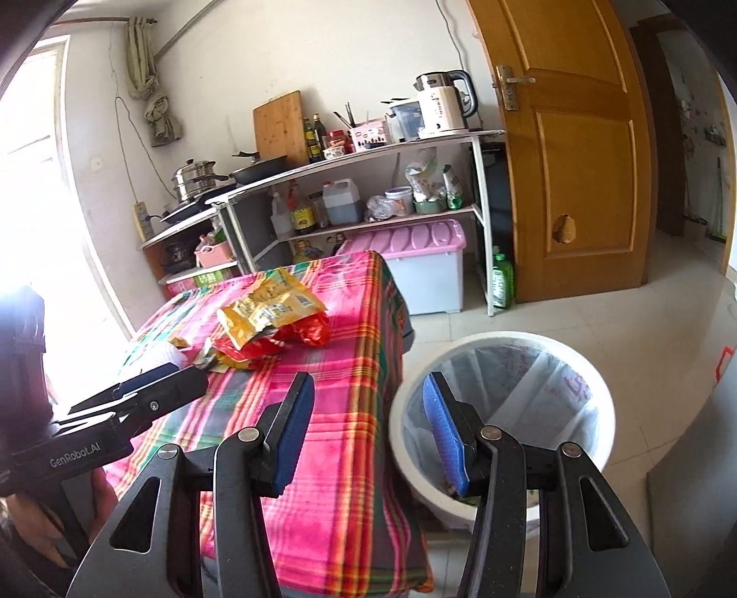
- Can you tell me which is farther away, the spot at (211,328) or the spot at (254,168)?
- the spot at (254,168)
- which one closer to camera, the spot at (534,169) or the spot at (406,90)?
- the spot at (534,169)
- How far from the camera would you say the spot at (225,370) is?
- 13.3 in
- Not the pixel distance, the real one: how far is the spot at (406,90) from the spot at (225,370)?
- 54.6 in
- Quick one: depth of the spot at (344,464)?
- 7.7 in
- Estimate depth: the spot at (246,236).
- 46.2 in
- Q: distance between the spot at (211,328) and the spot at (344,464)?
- 14.9 in
